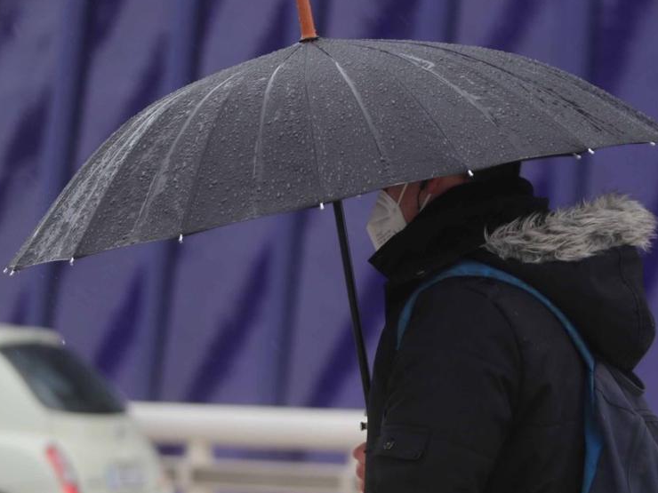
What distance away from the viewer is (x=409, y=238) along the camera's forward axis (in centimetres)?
484

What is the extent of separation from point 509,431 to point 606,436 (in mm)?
153

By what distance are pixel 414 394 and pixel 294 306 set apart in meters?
19.7

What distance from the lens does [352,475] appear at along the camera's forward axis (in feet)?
63.4

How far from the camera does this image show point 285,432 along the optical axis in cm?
1999

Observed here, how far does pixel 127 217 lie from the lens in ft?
17.1

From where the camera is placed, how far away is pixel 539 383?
4.55 metres

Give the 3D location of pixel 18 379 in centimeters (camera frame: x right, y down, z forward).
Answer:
(-163, 70, 1569)

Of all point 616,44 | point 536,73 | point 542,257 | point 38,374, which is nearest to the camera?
point 542,257

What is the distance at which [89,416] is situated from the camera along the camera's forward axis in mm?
16109

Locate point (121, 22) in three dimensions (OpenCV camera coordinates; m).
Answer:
(-1.79, -1.93, 25.90)

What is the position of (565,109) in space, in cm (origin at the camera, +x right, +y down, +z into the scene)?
(43, -25, 547)

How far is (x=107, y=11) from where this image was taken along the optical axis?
1024 inches

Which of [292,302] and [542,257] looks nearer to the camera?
[542,257]

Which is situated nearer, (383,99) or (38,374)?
(383,99)

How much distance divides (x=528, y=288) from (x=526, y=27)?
725 inches

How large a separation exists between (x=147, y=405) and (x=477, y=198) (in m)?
16.4

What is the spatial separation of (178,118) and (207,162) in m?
0.34

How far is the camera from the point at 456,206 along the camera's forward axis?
4.97 metres

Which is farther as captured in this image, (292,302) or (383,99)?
(292,302)

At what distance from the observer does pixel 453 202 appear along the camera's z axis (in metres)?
5.00

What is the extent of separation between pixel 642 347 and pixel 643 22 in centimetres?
1750

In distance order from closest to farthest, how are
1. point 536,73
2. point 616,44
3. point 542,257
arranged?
point 542,257 → point 536,73 → point 616,44
